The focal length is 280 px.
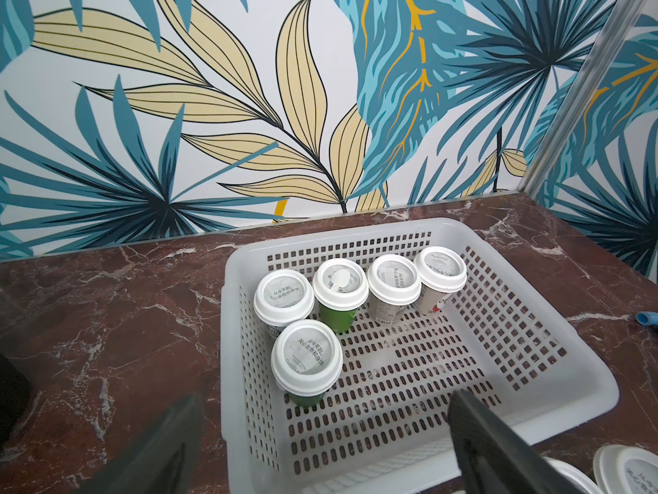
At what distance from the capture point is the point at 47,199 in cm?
43.3

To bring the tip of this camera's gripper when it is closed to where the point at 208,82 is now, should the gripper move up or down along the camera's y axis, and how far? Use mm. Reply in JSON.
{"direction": "up", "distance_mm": 282}

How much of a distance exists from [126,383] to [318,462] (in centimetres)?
23.8

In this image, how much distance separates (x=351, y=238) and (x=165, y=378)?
0.929 ft

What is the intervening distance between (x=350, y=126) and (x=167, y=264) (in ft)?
1.315

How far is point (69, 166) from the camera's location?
416 millimetres

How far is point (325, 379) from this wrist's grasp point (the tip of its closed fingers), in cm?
17.9

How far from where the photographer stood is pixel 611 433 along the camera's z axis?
0.330 meters

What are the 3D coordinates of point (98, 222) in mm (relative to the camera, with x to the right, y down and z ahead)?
(-405, -40, 478)

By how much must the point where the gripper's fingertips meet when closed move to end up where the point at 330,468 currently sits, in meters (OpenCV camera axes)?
(0.002, 0.156, 0.182)

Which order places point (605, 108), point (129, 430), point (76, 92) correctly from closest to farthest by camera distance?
point (129, 430)
point (76, 92)
point (605, 108)

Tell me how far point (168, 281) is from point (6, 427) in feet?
0.699

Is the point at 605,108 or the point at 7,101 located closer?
the point at 7,101

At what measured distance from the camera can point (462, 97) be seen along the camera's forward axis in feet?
1.868

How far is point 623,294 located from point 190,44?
79.4cm

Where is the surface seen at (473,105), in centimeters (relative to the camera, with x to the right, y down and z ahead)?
(30.5, -27.9, 58.8)

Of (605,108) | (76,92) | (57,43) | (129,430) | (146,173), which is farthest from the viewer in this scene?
(605,108)

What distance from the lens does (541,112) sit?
25.83 inches

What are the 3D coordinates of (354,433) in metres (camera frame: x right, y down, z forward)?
(0.028, 0.192, 0.306)

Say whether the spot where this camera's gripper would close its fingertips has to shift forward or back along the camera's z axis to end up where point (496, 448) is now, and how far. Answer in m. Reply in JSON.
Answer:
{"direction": "back", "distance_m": 0.025}

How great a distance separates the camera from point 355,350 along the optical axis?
0.369 meters

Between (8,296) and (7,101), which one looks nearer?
(7,101)

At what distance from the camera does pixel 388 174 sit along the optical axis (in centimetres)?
61.9

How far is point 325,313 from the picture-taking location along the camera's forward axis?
14.02 inches

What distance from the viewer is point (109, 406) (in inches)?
11.96

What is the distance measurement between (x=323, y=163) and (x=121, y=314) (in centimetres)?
40.9

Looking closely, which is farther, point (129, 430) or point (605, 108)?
point (605, 108)
